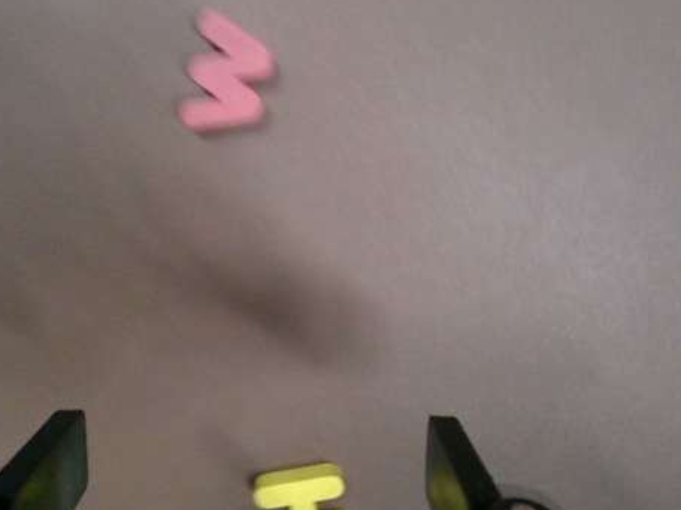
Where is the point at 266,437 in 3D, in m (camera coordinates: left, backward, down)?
(0.028, -0.216, 0.068)

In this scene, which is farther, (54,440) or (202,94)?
(202,94)

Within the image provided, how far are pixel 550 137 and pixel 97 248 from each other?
0.158 metres

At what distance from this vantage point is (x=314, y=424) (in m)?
0.216

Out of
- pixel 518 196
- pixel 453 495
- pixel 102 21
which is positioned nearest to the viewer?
pixel 453 495

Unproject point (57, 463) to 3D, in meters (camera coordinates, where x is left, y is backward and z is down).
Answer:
(0.065, -0.130, 0.048)

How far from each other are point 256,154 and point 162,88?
0.037 m

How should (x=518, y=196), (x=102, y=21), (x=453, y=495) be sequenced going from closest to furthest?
(x=453, y=495) < (x=102, y=21) < (x=518, y=196)

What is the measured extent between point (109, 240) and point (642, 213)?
183 millimetres

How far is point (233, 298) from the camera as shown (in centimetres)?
20.2

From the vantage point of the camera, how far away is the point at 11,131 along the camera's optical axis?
0.596 ft

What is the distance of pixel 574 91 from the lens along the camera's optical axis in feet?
0.635

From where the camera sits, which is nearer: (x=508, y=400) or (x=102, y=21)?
(x=102, y=21)

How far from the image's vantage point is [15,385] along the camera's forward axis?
20.3 cm

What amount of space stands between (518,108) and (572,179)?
31mm

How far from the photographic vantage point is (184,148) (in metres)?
0.188

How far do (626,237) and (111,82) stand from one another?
0.598ft

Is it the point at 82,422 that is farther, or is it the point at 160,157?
the point at 160,157

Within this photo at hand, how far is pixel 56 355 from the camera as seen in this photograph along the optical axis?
0.202 metres

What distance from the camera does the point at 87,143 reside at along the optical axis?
0.606ft

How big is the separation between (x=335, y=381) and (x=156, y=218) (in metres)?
0.086

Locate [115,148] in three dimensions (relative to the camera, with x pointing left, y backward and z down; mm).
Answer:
(75, -186, -35)

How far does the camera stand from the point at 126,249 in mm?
194
